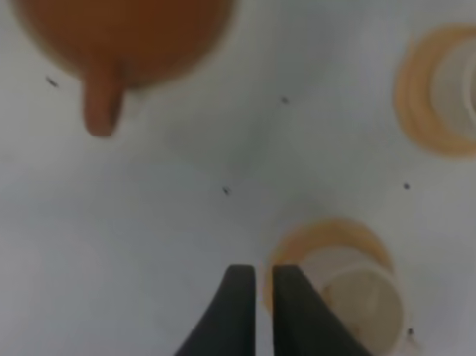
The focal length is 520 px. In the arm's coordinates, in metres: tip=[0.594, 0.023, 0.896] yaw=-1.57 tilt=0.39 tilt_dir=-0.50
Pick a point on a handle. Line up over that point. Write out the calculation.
Handle: pixel (106, 102)
Going straight down, the gripper lands at: (200, 192)
Error right in the image ≈ -0.044 m
Error up in the image ≈ 0.045 m
Image right, in the arm's axes = (cos(yaw), sin(yaw)) = (cos(-1.57), sin(-1.57)) = (0.001, -1.000)
Image up, in the arm's axes = (-sin(yaw), cos(yaw)) = (1.000, 0.001)
Move = error right × image right + error up × image up = -0.044 × (0.001, -1.000) + 0.045 × (1.000, 0.001) = (0.045, 0.044) m
New position = tip + move = (0.594, 0.023) + (0.045, 0.044) = (0.639, 0.067) m
Distance to move = √(0.045² + 0.044²) = 0.063 m
Lined up before the move (within 0.02 m)? 0.063 ≥ 0.02, so no
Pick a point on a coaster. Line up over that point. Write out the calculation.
Coaster: pixel (422, 124)
Going straight down, the gripper lands at: (200, 192)
Error right in the image ≈ 0.123 m
Error up in the image ≈ 0.035 m
Image right, in the arm's axes = (cos(yaw), sin(yaw)) = (cos(-1.57), sin(-1.57)) = (0.001, -1.000)
Image up, in the arm's axes = (-sin(yaw), cos(yaw)) = (1.000, 0.001)
Move = error right × image right + error up × image up = 0.123 × (0.001, -1.000) + 0.035 × (1.000, 0.001) = (0.035, -0.123) m
New position = tip + move = (0.594, 0.023) + (0.035, -0.123) = (0.629, -0.100) m
Distance to move = √(0.035² + (-0.123)²) = 0.128 m
Lined up before the move (within 0.02 m)? 0.128 ≥ 0.02, so no
